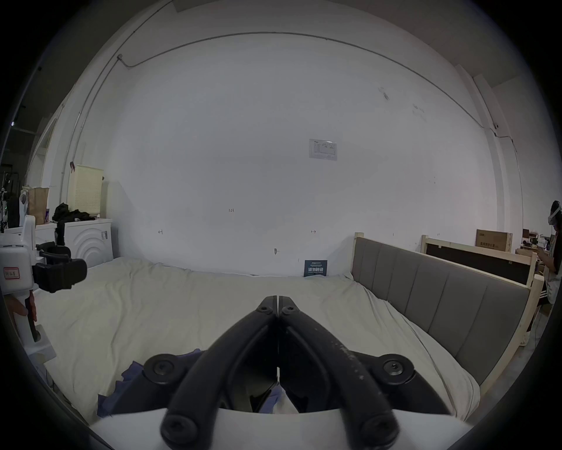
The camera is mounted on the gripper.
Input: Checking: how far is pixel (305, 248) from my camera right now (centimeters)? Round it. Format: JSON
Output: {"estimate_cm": 122}
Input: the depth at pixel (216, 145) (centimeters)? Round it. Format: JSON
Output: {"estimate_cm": 115}
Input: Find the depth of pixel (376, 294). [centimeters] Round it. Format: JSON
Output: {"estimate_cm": 75}
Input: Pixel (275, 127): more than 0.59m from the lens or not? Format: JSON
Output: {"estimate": true}
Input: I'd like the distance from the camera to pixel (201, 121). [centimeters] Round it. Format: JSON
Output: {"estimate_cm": 112}
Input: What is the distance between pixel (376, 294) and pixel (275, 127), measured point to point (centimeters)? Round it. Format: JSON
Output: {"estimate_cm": 133}
